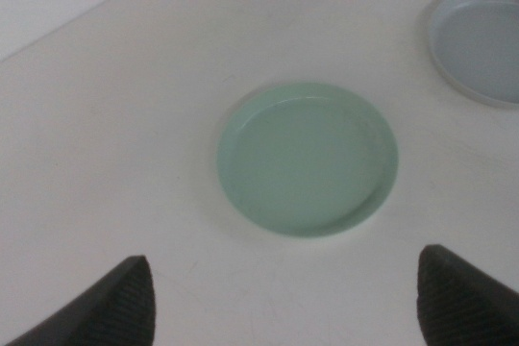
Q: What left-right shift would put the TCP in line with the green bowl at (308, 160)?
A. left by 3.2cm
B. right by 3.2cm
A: B
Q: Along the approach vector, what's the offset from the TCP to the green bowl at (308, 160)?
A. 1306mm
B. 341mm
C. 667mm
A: B
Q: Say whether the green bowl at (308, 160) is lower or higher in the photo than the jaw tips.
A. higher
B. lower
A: A
